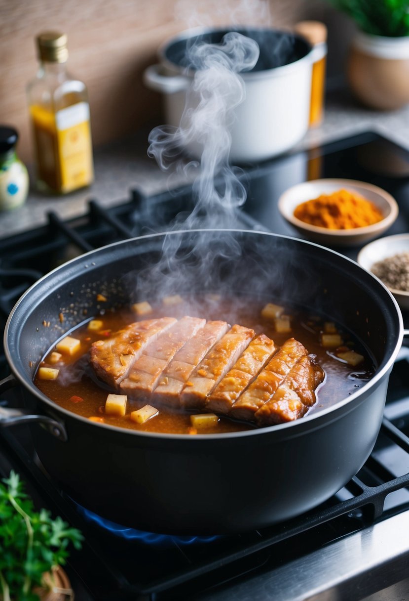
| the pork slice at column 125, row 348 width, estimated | 1 inch |
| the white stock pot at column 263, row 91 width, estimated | 7 inches |
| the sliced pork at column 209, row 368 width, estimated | 3 inches |
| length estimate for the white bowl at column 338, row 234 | 5 inches |
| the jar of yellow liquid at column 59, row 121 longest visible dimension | 7 inches |
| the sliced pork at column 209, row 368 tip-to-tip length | 7 inches |
